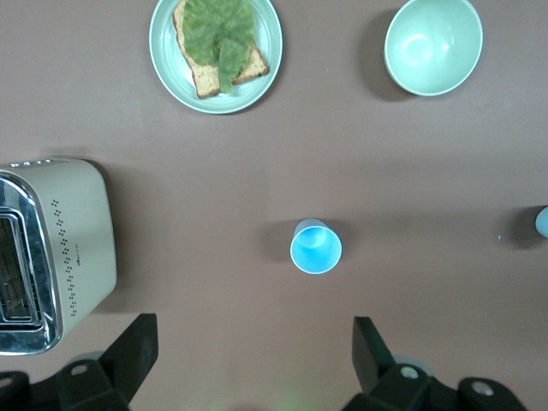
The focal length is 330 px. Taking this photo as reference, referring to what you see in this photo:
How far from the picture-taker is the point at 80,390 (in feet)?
0.318

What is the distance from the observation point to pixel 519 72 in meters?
0.518

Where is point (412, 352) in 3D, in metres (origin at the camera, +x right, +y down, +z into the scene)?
(0.262, 0.276, 0.636)

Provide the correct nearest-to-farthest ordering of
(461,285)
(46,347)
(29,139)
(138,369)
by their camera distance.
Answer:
(138,369)
(46,347)
(29,139)
(461,285)

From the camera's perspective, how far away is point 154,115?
539mm

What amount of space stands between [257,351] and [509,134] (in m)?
0.587

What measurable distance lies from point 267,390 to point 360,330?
61.1cm

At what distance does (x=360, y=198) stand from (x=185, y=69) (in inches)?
13.82

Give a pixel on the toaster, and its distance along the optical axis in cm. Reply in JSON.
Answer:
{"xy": [51, 257], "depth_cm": 41.7}

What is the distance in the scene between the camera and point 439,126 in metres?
0.538

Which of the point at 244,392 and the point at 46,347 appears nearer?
the point at 46,347

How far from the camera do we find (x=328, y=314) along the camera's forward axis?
62.0 cm

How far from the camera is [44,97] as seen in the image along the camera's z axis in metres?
0.534

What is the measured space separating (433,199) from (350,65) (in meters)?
0.264

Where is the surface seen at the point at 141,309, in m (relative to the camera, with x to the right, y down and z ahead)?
(-0.254, 0.189, 0.622)

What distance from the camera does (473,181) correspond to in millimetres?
558

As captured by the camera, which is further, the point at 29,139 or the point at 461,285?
the point at 461,285

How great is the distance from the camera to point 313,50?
51.4cm
